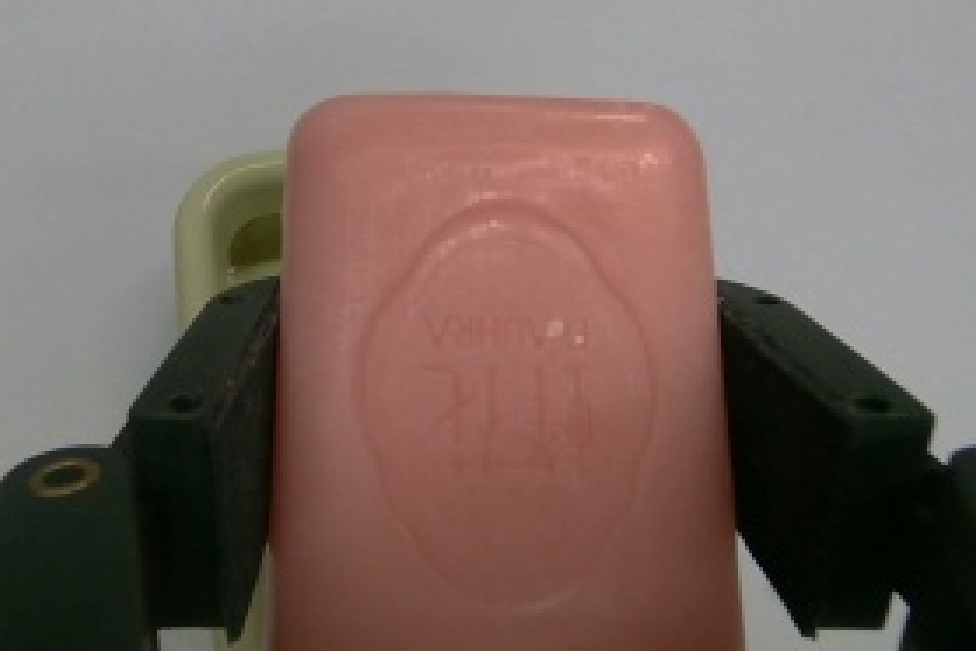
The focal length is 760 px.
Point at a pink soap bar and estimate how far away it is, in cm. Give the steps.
Pixel: (505, 505)
Opposite edges: (278, 402), (722, 402)
Apparent size = 722 - 278 = 444 px
True size ≈ 4.4 cm
Depth = focal length × true size / apparent size = 760 × 4.4 / 444 = 7.5 cm
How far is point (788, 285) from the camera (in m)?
0.209
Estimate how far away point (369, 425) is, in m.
0.071
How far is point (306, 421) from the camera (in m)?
0.073
